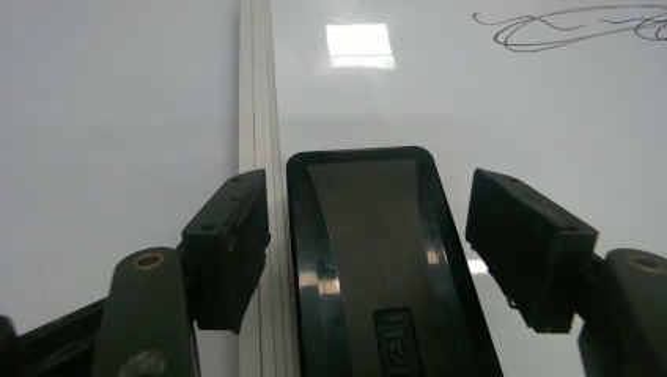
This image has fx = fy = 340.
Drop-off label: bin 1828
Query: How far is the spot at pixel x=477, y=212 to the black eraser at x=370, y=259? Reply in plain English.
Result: The spot at pixel x=477, y=212 and the black eraser at x=370, y=259 are 3.2 centimetres apart.
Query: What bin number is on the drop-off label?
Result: The label says bin 1828.
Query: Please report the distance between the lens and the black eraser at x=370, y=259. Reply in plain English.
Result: Measured from the camera, the black eraser at x=370, y=259 is 9.7 centimetres away.
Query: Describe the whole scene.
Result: Two dark gripper fingers reach in from the left and right, with a black, rounded rectangular eraser between them. It rests on a glossy white surface that reflects a bright light, next to a pale strip with thin lines running along it. Thin dark looping lines can be seen at the upper right.
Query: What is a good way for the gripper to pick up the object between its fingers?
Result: Squeeze it gently by its long sides.
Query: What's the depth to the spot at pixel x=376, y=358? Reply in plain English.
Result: Seen from the camera, the spot at pixel x=376, y=358 lies at a depth of 8.4 centimetres.
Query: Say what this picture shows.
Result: A black eraser marked "deli" sits between two dark gripper fingers on a shiny white surface.
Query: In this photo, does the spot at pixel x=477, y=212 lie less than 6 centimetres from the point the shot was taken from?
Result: No
